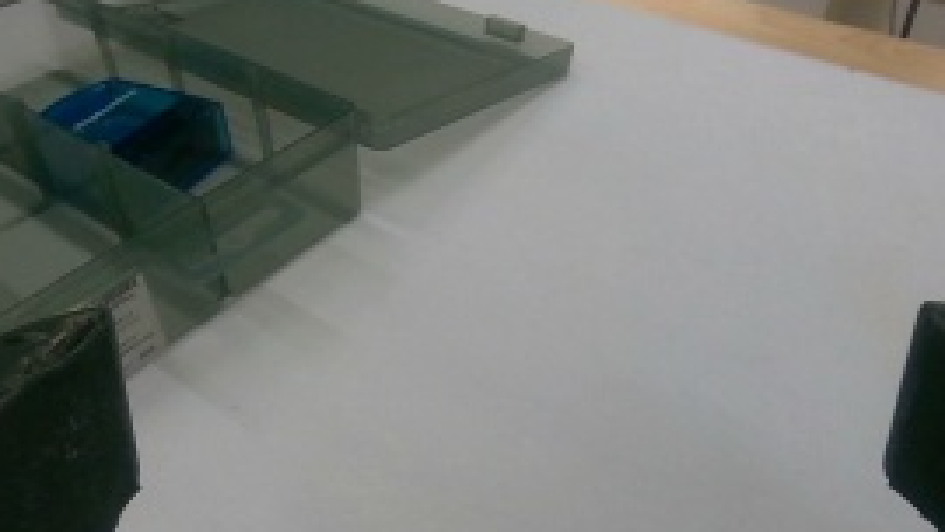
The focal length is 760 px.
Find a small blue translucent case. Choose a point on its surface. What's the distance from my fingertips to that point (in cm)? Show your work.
Where the fingertips would meet: at (513, 390), depth ≈ 11.2 cm
Small blue translucent case: at (162, 127), depth ≈ 27.7 cm
Ahead = object depth - fingertip depth = 27.7 - 11.2 = 16.5 cm
Right of the fingertips ≈ -11.5 cm
Down from the fingertips ≈ -8.6 cm
Distance = √(ahead² + right² + down²) = √(16.5² + (-11.5)² + (-8.6)²) = 21.9 cm
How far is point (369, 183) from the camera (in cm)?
28.8
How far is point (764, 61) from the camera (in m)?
0.36
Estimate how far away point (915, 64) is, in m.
0.38
